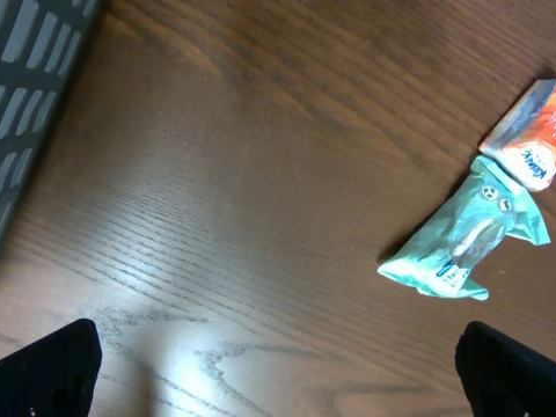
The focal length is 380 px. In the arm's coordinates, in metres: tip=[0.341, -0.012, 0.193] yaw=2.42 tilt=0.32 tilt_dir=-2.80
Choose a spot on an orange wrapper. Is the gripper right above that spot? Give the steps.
Orange wrapper: pixel (540, 132)
Where the gripper would land: (233, 206)
Gap right in the image ≈ 0.227 m
Gap up in the image ≈ 0.060 m
Image right, in the arm's axes = (cos(yaw), sin(yaw)) = (cos(2.42), sin(2.42)) = (-0.751, 0.661)
Image up, in the arm's axes = (-sin(yaw), cos(yaw)) = (-0.661, -0.751)
Move = gap right × image right + gap up × image up = 0.227 × (-0.751, 0.661) + 0.060 × (-0.661, -0.751) = (-0.210, 0.105) m
New position = tip + move = (0.341, -0.012) + (-0.210, 0.105) = (0.131, 0.093) m
Distance to move = √((-0.210)² + 0.105²) = 0.235 m
Lined up (within 0.02 m)? 0.235 ≥ 0.02, so no
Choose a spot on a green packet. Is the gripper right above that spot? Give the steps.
Green packet: pixel (490, 210)
Where the gripper would land: (233, 206)
Gap right in the image ≈ 0.192 m
Gap up in the image ≈ 0.001 m
Image right, in the arm's axes = (cos(yaw), sin(yaw)) = (cos(2.42), sin(2.42)) = (-0.751, 0.661)
Image up, in the arm's axes = (-sin(yaw), cos(yaw)) = (-0.661, -0.751)
Move = gap right × image right + gap up × image up = 0.192 × (-0.751, 0.661) + 0.001 × (-0.661, -0.751) = (-0.145, 0.126) m
New position = tip + move = (0.341, -0.012) + (-0.145, 0.126) = (0.196, 0.114) m
Distance to move = √((-0.145)² + 0.126²) = 0.192 m
Lined up (within 0.02 m)? 0.192 ≥ 0.02, so no
